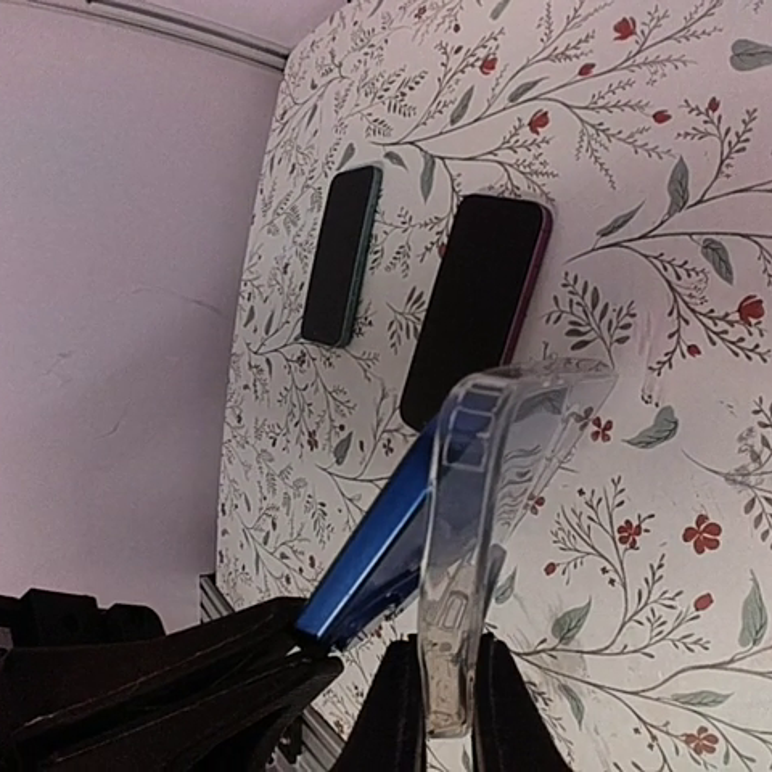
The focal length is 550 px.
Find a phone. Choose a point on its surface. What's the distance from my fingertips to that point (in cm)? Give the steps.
Where the fingertips would meet: pixel (449, 663), depth ≈ 9.3 cm
Phone: pixel (344, 237), depth ≈ 41.8 cm
Ahead = object depth - fingertip depth = 41.8 - 9.3 = 32.5 cm
Right of the fingertips ≈ -7.8 cm
Down from the fingertips ≈ -16.7 cm
Straight-line distance = √(ahead² + right² + down²) = √(32.5² + (-7.8)² + (-16.7)²) = 37.4 cm
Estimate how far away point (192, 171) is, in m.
0.622
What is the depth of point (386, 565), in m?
0.095
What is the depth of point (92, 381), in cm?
57.5
